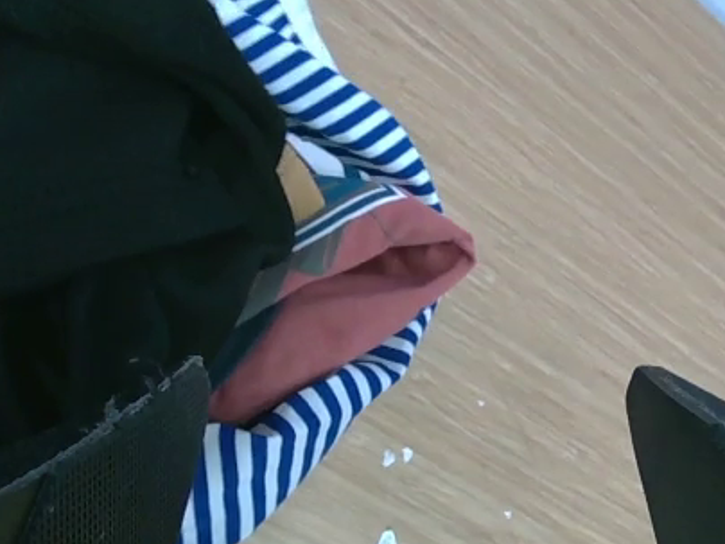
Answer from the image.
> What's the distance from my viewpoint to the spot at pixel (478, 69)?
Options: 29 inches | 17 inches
17 inches
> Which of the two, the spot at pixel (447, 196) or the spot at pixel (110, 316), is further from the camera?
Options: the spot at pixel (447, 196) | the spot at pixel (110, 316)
the spot at pixel (447, 196)
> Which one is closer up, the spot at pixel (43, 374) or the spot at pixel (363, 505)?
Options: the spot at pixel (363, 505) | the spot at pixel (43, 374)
the spot at pixel (43, 374)
